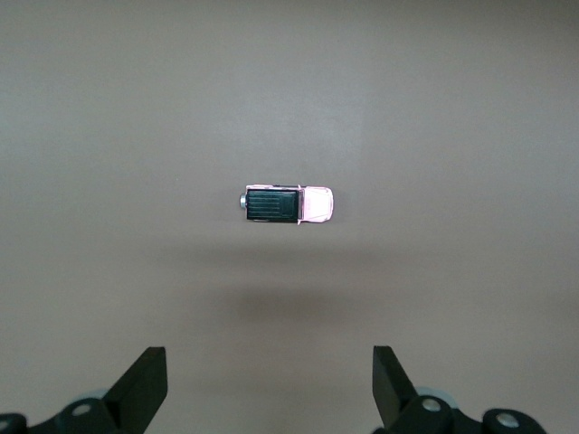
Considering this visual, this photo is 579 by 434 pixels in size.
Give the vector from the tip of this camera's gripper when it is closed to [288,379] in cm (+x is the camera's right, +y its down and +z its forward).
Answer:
(0.4, 19.1, 39.5)

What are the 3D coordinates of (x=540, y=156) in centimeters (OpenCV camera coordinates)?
(36.9, -9.5, 51.7)

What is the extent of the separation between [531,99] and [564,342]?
381 millimetres

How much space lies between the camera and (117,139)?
20.42 inches

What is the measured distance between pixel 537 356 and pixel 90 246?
72.4 centimetres

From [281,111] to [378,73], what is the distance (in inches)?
5.91

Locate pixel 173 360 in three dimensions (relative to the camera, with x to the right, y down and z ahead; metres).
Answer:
(-0.190, 0.223, 0.557)

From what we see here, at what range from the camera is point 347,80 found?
50.6 cm

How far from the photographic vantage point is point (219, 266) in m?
0.540

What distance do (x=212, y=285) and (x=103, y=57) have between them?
0.371m

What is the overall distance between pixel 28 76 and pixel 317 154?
0.438 metres

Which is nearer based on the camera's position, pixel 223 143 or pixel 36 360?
pixel 223 143

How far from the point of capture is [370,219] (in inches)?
20.85

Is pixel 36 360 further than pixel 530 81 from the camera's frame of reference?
Yes

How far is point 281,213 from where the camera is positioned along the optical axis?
0.481 m

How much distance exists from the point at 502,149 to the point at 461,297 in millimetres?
232

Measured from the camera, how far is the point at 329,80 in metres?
0.506

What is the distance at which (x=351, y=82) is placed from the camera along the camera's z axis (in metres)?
0.506

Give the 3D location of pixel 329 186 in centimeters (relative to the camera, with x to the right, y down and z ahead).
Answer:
(5.6, -5.1, 52.5)

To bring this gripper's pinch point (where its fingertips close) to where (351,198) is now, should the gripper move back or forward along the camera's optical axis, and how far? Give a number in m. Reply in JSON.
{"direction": "forward", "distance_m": 0.362}

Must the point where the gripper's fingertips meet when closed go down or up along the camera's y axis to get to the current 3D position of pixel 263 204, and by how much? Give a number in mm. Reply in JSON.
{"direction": "up", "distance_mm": 84}

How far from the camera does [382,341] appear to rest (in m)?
0.550

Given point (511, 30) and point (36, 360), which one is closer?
point (511, 30)

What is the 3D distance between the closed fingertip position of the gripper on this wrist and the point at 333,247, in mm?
379

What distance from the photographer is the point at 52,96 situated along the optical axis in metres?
0.511
